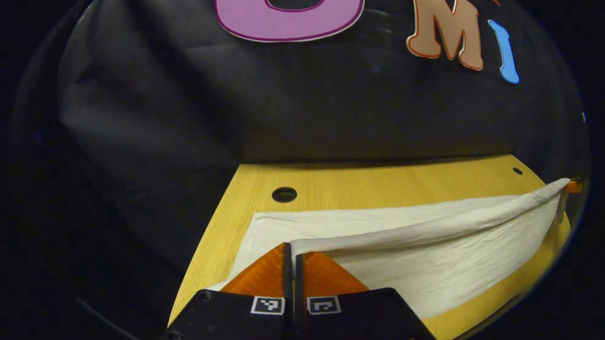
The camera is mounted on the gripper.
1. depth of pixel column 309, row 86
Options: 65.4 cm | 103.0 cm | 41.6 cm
41.6 cm
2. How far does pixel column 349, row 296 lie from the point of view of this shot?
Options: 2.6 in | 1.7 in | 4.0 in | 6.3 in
2.6 in
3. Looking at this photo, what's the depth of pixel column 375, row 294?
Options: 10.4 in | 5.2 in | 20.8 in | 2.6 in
2.6 in
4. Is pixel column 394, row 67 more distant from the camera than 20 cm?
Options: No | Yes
Yes
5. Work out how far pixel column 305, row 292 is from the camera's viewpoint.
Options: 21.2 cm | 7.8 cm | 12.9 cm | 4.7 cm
7.8 cm
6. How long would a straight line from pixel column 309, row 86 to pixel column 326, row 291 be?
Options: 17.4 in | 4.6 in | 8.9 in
17.4 in
